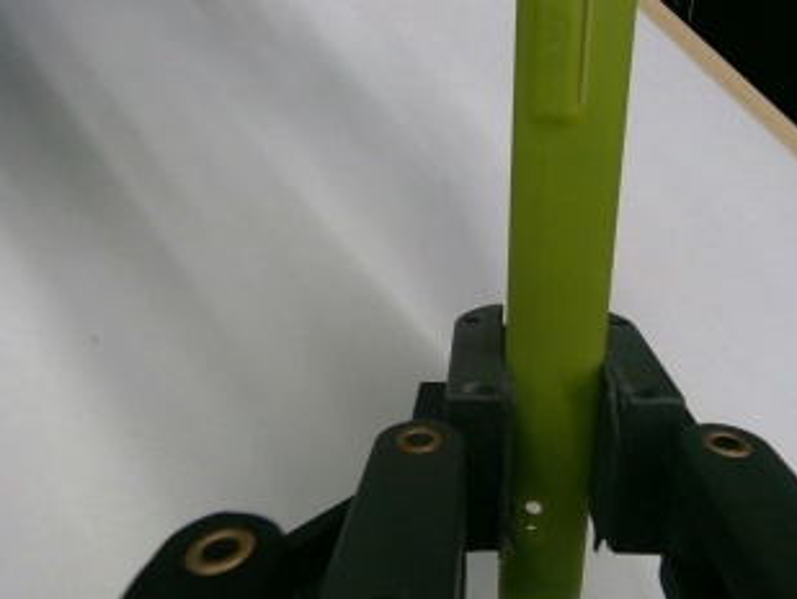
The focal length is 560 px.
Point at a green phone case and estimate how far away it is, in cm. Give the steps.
Position in the image: (563, 321)
Edge pixels: (507, 305), (607, 309)
Span in the image = √((607 - 507)² + (309 - 305)²) = 100 px
Actual span ≈ 1.4 cm
Depth = focal length × actual span / span in the image = 560 × 1.4 / 100 = 7.8 cm
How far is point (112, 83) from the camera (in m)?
0.18
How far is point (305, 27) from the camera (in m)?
0.24
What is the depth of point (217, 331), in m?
0.15
